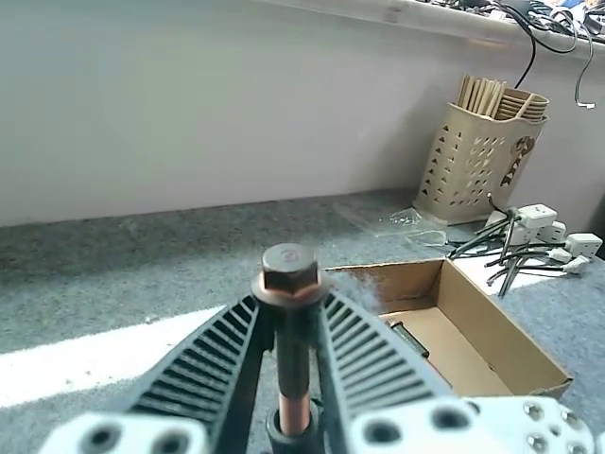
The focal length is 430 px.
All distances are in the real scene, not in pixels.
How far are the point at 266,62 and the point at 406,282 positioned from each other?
280 millimetres

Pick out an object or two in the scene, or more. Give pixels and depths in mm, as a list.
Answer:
- beige slotted holder [482,151]: 572 mm
- copper bolt [286,285]: 114 mm

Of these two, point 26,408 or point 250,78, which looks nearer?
point 26,408

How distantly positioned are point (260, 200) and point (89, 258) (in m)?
0.23

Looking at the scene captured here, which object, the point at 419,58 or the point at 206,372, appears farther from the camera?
the point at 419,58

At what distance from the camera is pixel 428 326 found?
40.9cm

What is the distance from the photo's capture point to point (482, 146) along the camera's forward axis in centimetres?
56.7

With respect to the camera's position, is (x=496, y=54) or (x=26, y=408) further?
(x=496, y=54)

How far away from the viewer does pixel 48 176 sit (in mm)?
425

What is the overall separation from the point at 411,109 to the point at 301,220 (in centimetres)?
23.6

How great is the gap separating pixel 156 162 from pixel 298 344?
40.0 cm

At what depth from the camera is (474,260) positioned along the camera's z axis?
539mm

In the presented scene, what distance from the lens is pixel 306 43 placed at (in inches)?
18.94

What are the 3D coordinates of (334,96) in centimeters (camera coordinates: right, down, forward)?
(4.0, -16.4, 53.8)

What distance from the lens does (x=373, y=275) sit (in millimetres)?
404

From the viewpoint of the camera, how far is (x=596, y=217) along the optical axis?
3.601 ft

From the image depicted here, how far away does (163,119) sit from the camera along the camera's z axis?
0.45 m

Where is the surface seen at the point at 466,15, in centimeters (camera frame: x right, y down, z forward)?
(20.9, -26.9, 54.5)
